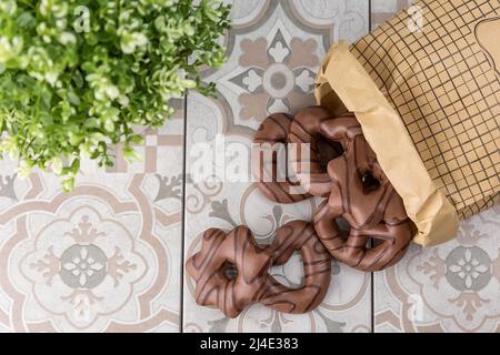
<question>What depth does the camera see the crumpled paper bag edge at 395,131 at, in cm?</question>
<answer>about 61.0 centimeters</answer>
<question>does the camera sit more than 29 centimeters from the spot at pixel 207,123</question>
<answer>yes</answer>
<question>The crumpled paper bag edge at 395,131 is how far from the spot at pixel 207,123, in cm?</question>
<answer>about 15.2 centimeters</answer>
<question>Let me know the depth of the spot at pixel 345,70. (Unit: cm)</question>
<answer>about 62.4 centimeters</answer>
